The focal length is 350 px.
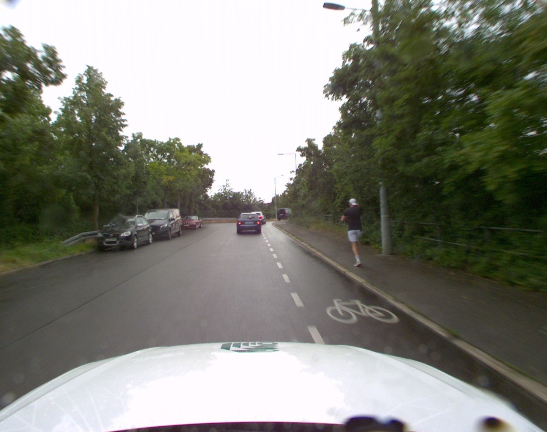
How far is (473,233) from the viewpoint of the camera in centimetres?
807

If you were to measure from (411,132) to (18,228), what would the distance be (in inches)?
709

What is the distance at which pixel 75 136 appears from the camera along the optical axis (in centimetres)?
1610

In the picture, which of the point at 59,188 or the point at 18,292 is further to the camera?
the point at 59,188

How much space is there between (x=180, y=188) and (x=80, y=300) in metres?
28.5

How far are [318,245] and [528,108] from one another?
1003cm

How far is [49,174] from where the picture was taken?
17.5 m

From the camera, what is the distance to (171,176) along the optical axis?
31909 mm

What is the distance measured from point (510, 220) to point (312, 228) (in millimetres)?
18556

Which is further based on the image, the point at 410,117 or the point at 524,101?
the point at 410,117

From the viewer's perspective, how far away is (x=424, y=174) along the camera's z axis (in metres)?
8.42

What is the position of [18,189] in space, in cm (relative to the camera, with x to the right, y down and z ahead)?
(-1136, -114, 1453)

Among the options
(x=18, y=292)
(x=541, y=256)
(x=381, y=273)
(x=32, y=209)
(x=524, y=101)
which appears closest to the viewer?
(x=524, y=101)

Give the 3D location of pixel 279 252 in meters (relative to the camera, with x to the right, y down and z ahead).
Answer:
(0.17, 1.35, 13.10)

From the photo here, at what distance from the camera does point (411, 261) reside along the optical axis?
1000 cm

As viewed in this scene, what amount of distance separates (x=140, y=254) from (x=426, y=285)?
409 inches

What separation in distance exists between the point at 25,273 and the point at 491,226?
12.1 meters

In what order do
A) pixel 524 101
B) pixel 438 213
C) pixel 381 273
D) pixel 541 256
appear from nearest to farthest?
1. pixel 524 101
2. pixel 541 256
3. pixel 381 273
4. pixel 438 213

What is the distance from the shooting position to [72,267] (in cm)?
1037

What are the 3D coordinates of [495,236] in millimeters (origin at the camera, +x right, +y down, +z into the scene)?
(4616, 424, 7767)

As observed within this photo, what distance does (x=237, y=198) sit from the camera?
60.7 metres

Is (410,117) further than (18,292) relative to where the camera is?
Yes

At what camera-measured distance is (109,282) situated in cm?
768
